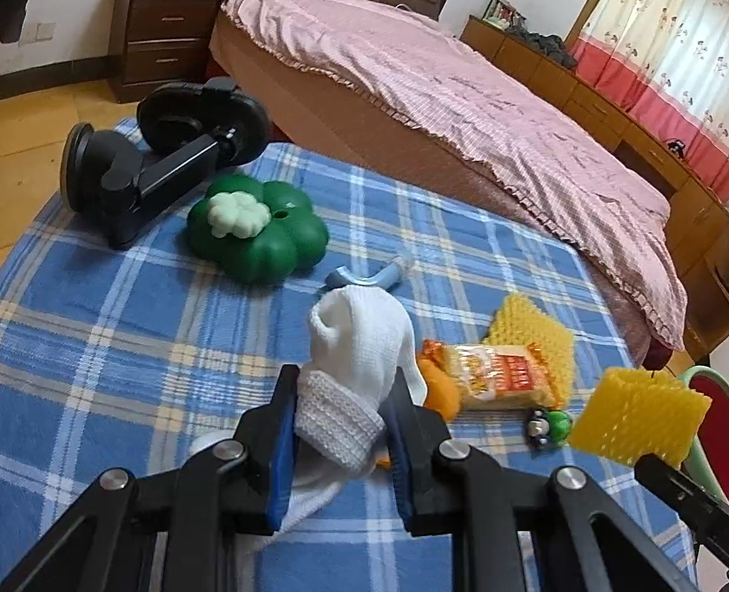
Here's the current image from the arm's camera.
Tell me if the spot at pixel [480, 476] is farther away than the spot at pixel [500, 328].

no

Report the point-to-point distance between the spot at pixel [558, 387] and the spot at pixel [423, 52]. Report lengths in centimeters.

171.1

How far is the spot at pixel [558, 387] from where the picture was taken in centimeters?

25.2

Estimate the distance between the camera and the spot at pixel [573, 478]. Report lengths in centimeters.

6.5

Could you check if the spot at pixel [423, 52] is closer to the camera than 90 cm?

no

